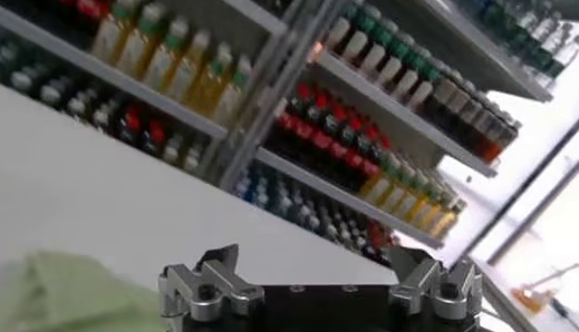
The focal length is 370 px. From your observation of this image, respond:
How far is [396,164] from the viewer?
4.301 ft

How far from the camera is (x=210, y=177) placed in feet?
3.770

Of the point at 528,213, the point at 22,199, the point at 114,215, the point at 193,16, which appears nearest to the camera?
the point at 22,199

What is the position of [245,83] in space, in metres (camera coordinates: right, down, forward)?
(-0.131, -0.251, 1.108)

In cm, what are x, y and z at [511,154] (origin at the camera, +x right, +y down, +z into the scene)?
(120.5, -6.3, 195.2)

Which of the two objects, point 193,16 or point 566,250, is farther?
point 566,250

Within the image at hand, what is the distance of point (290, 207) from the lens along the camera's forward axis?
1333 millimetres

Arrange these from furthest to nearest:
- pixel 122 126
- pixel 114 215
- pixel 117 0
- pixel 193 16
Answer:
pixel 193 16, pixel 122 126, pixel 117 0, pixel 114 215

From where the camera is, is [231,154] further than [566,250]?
No

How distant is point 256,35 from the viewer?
1.363 meters

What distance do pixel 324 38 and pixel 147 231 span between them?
862 mm

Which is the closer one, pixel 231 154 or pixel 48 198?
pixel 48 198

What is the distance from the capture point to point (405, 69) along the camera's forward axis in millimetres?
1220

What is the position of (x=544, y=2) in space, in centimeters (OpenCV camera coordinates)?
(87.6, -55.9, 121.7)

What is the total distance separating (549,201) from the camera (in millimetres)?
2414

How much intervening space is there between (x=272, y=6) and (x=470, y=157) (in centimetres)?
88.7

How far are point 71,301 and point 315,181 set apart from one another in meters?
0.971

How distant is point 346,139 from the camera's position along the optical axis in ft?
4.072

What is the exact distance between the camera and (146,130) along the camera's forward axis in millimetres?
1128

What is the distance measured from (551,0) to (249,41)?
1236mm

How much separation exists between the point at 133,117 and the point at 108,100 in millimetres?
141

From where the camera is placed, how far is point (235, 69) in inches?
43.34

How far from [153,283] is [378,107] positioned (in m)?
1.339
